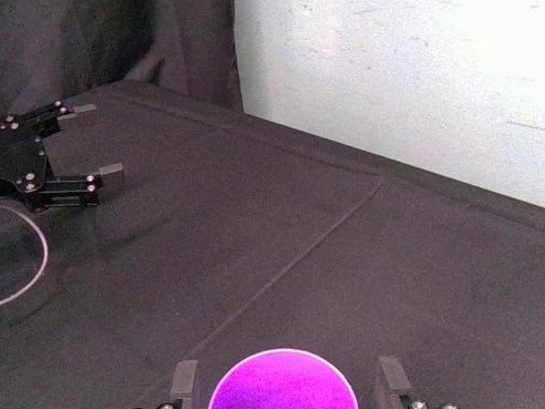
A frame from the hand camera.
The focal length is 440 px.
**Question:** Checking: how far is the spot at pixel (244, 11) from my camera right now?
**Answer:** Approx. 94.1 cm

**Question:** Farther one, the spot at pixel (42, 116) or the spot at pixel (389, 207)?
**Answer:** The spot at pixel (389, 207)

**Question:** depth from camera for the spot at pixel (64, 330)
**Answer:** Approx. 34.4 cm

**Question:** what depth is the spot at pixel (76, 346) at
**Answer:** Approx. 33.0 cm

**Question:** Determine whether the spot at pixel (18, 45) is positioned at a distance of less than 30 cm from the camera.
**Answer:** No

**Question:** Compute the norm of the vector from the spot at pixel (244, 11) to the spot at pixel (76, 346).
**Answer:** Approx. 80.5 cm

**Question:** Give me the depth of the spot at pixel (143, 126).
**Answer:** Approx. 65.0 cm

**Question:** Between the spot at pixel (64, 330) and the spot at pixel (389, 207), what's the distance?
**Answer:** Approx. 31.9 cm

